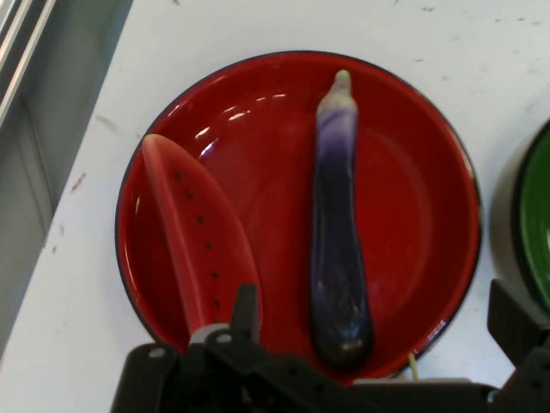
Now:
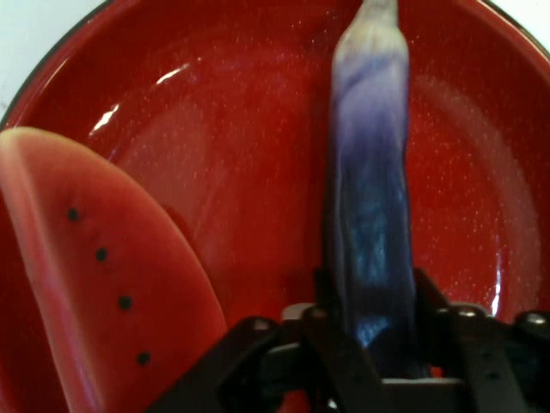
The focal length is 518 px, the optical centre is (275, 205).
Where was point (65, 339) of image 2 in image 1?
[172, 226]
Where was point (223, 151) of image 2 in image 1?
[256, 163]
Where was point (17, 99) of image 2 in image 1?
[151, 128]
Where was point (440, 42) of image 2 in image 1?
[379, 106]
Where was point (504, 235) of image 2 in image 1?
[414, 215]
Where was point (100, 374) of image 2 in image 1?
[186, 244]
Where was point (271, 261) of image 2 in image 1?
[279, 225]
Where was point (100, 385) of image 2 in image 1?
[186, 248]
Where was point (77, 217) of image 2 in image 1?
[180, 177]
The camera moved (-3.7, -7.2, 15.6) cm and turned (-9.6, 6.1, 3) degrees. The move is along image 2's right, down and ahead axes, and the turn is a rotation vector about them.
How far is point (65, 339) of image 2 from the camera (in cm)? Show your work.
Same point in image 1: (172, 226)
Lens distortion: small
With the camera's turn undone = (172, 226) rotated by (9.6, -6.1, -3) degrees = (111, 145)
Disparity in y = 145 - 339 = -194 px
Pixels from centre = 145 - 205 = -60 px
Depth = (focal length * move down - pixels from centre * move ahead) / disparity = (518 * (-7.2) - (-60) * 15.6) / (-194) = (-3729.6 - (-936)) / (-194) = -2793.6 / (-194) = 14.4 cm
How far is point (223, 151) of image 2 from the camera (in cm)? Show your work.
Same point in image 1: (256, 163)
Lens distortion: small
With the camera's turn undone = (256, 163) rotated by (9.6, -6.1, -3) degrees = (194, 75)
Disparity in y = 75 - 151 = -76 px
Pixels from centre = 75 - 205 = -130 px
Depth = (focal length * move down - pixels from centre * move ahead) / disparity = (518 * (-7.2) - (-130) * 15.6) / (-76) = (-3729.6 - (-2028)) / (-76) = -1701.6 / (-76) = 22.4 cm
